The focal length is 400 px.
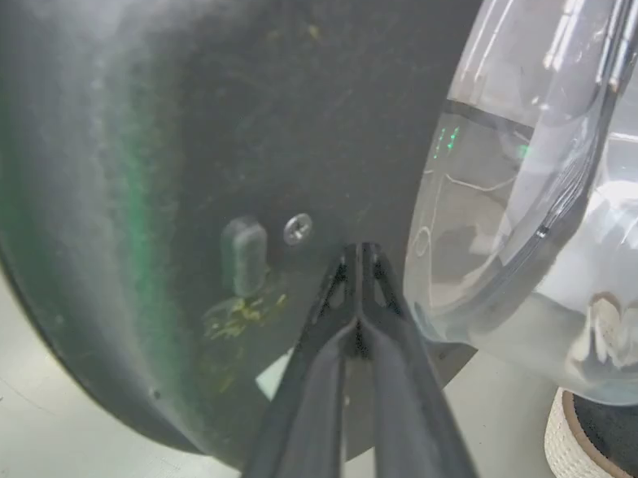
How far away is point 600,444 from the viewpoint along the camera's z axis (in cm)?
46.0

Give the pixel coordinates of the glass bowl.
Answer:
[612,193]

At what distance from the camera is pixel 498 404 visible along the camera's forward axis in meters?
0.557

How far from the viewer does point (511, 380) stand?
578 millimetres

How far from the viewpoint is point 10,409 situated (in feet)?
1.797

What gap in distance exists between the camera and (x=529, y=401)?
1.815 feet

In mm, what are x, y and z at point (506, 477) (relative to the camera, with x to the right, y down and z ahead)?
(243, 313, 490)

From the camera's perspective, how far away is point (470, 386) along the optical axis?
583 millimetres

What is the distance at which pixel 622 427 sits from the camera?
1.483 ft

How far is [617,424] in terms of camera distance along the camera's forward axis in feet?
1.496

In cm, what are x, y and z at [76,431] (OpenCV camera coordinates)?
(-32.6, 26.1, 57.6)
